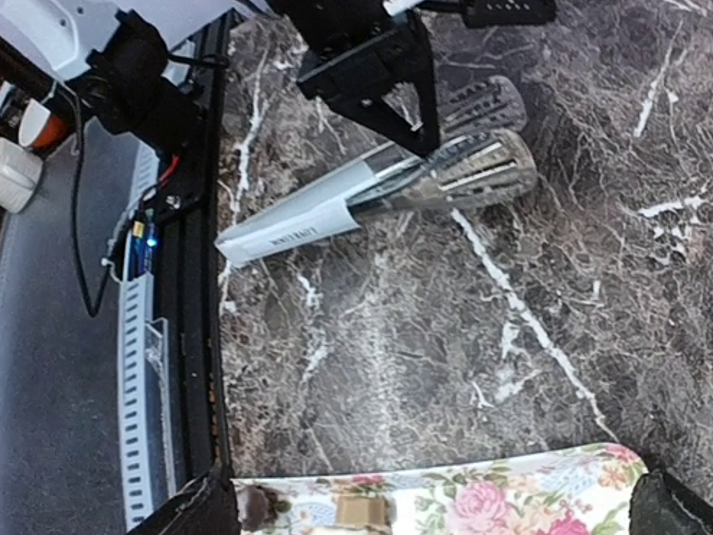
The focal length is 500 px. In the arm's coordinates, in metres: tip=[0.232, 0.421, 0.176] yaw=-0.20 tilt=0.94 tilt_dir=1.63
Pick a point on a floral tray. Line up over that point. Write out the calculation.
Floral tray: at (527, 527)
Spot straight below the gripper: (537, 485)
Error right in the picture ~ -0.006 m
Error up in the picture ~ -0.023 m
Picture right, in the arm's axes = (cos(yaw), sin(yaw)) = (cos(-0.20), sin(-0.20)) = (0.980, -0.199)
Picture up, in the arm's axes = (-sin(yaw), cos(yaw)) = (0.199, 0.980)
Move = error right * picture right + error up * picture up = -0.006 * (0.980, -0.199) + (-0.023) * (0.199, 0.980) = (-0.010, -0.021) m
Goal = tip + move = (0.232, 0.421) + (-0.010, -0.021) = (0.222, 0.400) m
Distance to move = sqrt((-0.010)**2 + (-0.021)**2) = 0.023 m
Lined up before moving (within 0.02 m)? 0.023 >= 0.02, so no
